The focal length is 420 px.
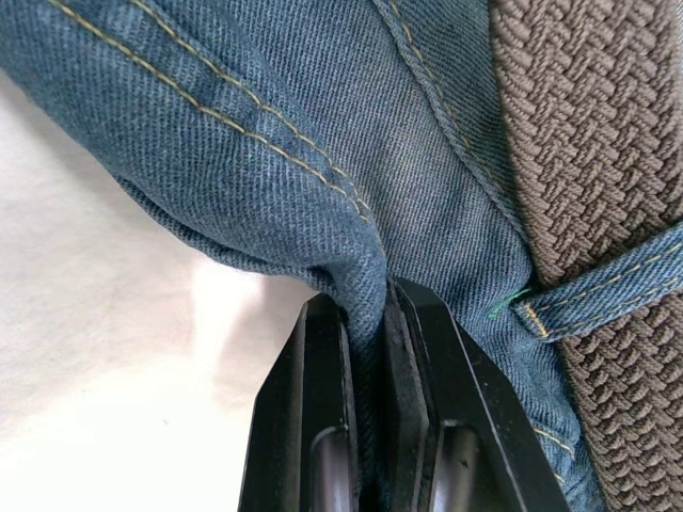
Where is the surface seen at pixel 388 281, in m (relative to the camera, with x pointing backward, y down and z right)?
(-0.080, 0.005, 0.009)

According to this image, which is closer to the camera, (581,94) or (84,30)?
(84,30)

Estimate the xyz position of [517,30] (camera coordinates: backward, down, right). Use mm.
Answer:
(-85, -46, 36)

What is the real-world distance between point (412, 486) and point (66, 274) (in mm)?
85

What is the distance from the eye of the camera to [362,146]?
3.73 inches

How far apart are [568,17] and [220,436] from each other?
0.128m

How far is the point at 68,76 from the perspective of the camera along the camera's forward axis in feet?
0.204

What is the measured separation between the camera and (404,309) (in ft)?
0.240

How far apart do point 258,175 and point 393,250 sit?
0.043 meters

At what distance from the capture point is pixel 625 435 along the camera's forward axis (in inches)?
4.01

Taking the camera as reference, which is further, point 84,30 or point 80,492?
point 80,492

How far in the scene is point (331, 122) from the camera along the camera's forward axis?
0.092m

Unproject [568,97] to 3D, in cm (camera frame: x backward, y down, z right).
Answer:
(-8.6, -3.2, 4.7)

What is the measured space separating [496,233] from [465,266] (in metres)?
0.011

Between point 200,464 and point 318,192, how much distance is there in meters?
0.085

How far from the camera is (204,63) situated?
0.067 metres

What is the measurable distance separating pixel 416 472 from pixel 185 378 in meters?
0.068

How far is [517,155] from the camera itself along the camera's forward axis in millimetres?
95

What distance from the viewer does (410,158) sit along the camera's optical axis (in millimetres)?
96

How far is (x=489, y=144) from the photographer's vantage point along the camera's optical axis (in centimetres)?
9.9

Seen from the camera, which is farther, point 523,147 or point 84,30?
point 523,147
